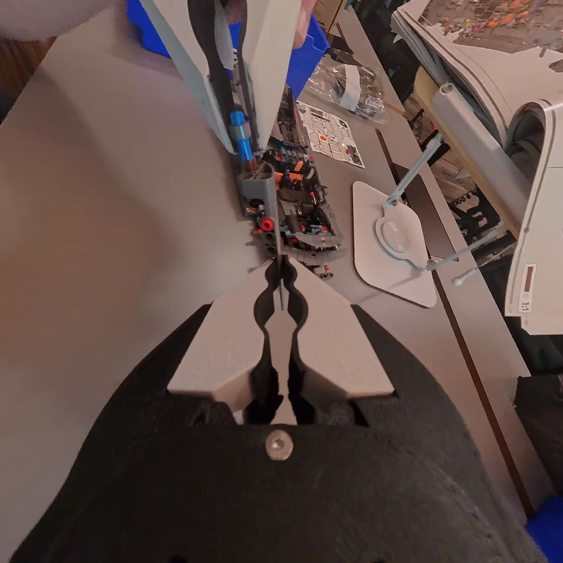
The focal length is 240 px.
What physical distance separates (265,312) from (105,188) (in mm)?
246

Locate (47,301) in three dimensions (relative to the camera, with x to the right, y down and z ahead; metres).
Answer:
(-0.182, 0.016, 0.184)

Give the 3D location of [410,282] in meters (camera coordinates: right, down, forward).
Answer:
(0.211, 0.001, 0.385)

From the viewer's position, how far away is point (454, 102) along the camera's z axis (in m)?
0.266

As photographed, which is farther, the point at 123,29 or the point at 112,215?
the point at 123,29

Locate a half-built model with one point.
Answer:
[298, 207]

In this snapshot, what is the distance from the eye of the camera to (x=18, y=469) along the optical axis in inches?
5.65

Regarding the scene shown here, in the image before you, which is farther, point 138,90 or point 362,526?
point 138,90

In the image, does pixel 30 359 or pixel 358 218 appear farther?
pixel 358 218

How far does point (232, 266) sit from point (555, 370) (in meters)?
1.160

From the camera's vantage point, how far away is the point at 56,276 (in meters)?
0.193

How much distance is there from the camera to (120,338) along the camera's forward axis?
194mm

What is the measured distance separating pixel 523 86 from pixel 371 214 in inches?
8.45

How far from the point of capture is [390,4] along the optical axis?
1175 millimetres

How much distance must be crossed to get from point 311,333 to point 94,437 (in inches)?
2.45

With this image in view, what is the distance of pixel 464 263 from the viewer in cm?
49.9

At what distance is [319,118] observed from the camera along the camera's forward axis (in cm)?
49.8

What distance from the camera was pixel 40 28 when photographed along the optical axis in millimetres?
212
